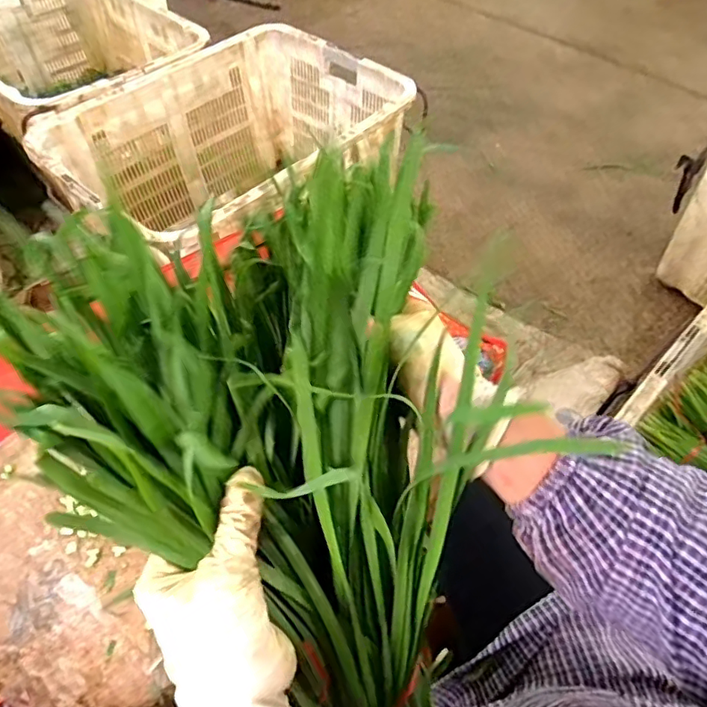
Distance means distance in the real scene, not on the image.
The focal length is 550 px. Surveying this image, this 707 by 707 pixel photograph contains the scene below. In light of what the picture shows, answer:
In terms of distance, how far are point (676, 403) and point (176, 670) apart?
80.5cm

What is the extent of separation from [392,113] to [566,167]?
77.0 cm

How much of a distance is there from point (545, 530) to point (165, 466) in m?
0.22

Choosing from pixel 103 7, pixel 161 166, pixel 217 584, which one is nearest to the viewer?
pixel 217 584

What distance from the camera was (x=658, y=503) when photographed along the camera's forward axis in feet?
0.99

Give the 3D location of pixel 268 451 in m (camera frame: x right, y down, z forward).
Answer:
(-0.048, 0.056, 0.312)

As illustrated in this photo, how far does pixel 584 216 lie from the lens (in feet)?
4.94

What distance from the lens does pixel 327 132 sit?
145.1 cm

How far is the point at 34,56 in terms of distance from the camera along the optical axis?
1664mm

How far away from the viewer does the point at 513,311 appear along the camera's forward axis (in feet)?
4.20

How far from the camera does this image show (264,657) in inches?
10.52

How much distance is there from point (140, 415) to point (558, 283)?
4.107 feet

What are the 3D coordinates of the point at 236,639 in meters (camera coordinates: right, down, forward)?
(-0.056, 0.136, 0.262)

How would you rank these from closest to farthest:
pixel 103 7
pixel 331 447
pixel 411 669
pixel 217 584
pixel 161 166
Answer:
pixel 217 584, pixel 331 447, pixel 411 669, pixel 161 166, pixel 103 7

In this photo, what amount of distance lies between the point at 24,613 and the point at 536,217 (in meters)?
1.41

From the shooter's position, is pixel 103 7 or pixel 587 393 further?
pixel 103 7

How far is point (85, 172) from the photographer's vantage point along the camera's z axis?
1179 mm

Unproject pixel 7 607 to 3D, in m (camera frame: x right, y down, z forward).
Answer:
(-0.340, 0.251, 0.540)

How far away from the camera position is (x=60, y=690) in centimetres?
49.7

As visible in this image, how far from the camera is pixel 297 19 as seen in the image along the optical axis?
2.39m

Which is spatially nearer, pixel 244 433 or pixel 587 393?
pixel 244 433

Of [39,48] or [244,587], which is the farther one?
[39,48]

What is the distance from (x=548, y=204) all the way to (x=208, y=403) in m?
1.46
